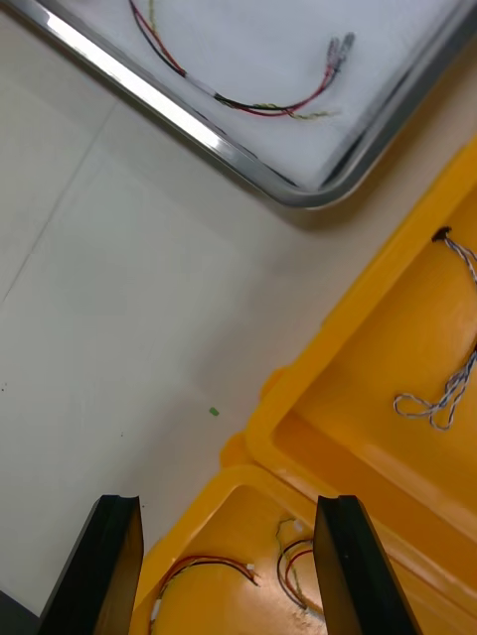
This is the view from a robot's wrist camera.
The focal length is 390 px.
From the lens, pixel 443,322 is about 11.0 in away.
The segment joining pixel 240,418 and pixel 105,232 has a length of 7.0 in.
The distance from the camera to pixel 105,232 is 11.6 in.
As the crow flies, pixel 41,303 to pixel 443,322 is 11.9 in.
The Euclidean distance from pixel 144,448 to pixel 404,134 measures 11.9 in.
